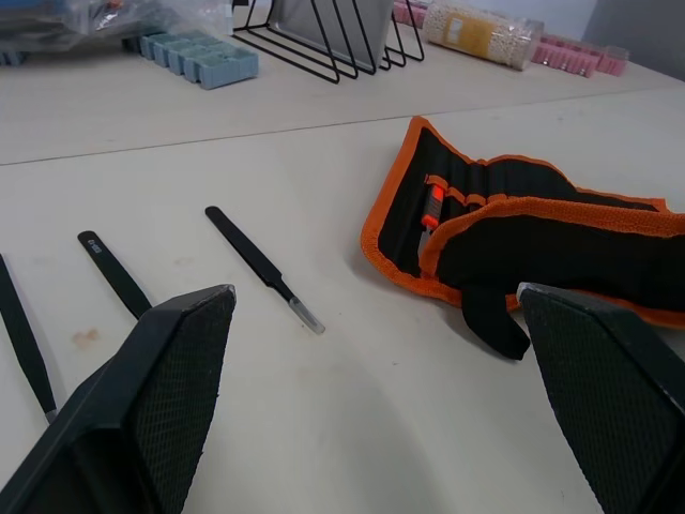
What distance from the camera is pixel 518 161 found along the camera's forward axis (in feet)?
1.02

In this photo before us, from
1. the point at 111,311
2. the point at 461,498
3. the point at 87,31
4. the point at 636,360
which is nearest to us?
the point at 636,360

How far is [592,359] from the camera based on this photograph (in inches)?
2.91

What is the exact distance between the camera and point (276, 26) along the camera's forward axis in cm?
53.1

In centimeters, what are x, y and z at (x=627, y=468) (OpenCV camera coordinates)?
(4.5, 3.4, 6.6)

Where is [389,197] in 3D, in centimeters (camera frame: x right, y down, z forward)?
(2.8, -3.3, 24.5)

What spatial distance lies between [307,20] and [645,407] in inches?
20.75

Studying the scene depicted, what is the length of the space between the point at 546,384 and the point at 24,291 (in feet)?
0.69

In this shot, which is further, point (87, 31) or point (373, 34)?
point (373, 34)

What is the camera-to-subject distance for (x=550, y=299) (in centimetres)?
8.9

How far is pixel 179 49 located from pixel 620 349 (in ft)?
1.46

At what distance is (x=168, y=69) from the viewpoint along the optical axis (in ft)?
1.39

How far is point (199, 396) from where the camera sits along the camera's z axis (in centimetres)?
8.0

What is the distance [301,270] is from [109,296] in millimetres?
90

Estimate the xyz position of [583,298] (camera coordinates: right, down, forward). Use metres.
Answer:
(0.049, 0.009, 0.084)

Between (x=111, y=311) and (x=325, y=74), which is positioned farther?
(x=325, y=74)

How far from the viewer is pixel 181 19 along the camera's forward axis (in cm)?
42.5

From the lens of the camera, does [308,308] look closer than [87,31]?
Yes

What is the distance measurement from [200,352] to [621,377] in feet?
0.24

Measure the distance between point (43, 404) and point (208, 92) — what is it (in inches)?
12.43

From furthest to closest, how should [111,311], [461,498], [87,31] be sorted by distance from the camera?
[87,31] > [111,311] > [461,498]

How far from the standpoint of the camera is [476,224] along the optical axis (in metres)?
0.20

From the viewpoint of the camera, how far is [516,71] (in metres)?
0.56
